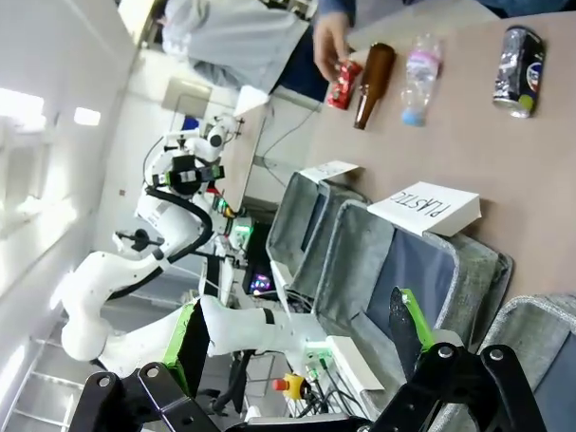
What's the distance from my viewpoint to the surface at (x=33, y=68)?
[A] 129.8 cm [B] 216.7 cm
B
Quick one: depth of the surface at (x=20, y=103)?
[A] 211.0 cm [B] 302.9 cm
A
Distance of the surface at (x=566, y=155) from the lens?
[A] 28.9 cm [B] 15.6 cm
A
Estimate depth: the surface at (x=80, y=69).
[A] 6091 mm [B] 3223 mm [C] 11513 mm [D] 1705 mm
B
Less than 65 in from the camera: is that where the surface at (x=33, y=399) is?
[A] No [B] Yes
A
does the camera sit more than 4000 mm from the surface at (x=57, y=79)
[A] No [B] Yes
A
